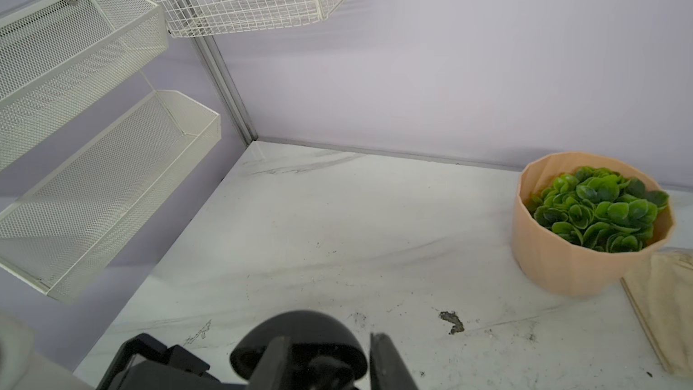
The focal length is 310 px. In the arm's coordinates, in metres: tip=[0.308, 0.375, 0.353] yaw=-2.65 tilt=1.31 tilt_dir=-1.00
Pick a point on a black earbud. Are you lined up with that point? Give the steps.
Black earbud: pixel (324, 388)
Where the gripper would land if it went straight down: (328, 357)
Offset right in the picture ~ -0.002 m
Offset up in the picture ~ -0.007 m
Picture right, in the arm's axes = (cos(yaw), sin(yaw)) = (cos(-2.65), sin(-2.65)) = (-0.882, -0.472)
Picture up, in the arm's axes = (-sin(yaw), cos(yaw)) = (0.472, -0.882)
Move = offset right * picture right + offset up * picture up = -0.002 * (-0.882, -0.472) + (-0.007) * (0.472, -0.882) = (-0.002, 0.007) m
New position = tip + move = (0.308, 0.375) + (-0.002, 0.007) = (0.306, 0.382) m
Length of the move = sqrt((-0.002)**2 + 0.007**2) = 0.007 m
Lined up (within 0.02 m)? 0.007 < 0.02, so yes
